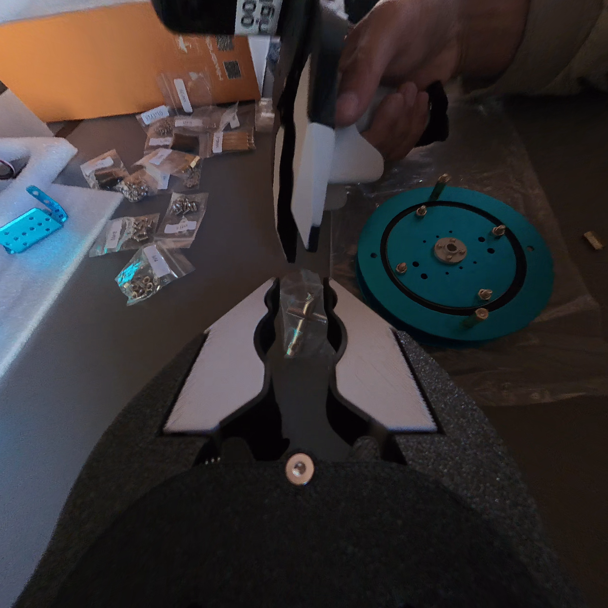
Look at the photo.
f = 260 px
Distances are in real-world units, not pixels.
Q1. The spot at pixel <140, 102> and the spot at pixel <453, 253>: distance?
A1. 382 millimetres.

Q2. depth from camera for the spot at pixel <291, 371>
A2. 172 millimetres.

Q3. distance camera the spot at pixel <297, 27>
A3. 145 millimetres.

